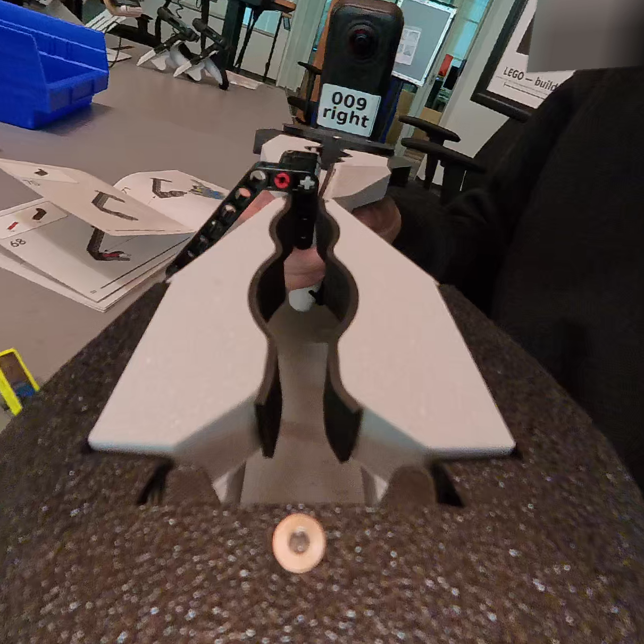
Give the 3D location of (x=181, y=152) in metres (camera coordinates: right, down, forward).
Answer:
(-0.191, -0.232, 0.536)

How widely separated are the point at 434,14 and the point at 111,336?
6.600ft

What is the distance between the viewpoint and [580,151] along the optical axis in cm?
28.9

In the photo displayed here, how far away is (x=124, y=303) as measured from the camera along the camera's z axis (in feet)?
0.901

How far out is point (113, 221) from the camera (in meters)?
0.275

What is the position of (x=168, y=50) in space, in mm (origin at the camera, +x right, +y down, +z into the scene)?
(-453, -803, 1114)

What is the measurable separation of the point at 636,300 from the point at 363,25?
221 mm

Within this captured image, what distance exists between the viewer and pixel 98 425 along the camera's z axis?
6.9 centimetres

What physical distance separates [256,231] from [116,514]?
71 millimetres

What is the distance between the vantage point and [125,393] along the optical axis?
0.241 feet

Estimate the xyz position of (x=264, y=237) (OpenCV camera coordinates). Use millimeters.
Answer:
(-15, -23, 109)

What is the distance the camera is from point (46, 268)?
26.3 cm

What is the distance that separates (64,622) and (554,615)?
51 mm

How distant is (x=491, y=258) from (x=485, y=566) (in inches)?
13.78

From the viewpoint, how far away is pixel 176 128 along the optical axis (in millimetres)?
623

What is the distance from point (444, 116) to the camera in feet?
12.605

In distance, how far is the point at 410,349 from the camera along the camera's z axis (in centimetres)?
8.3
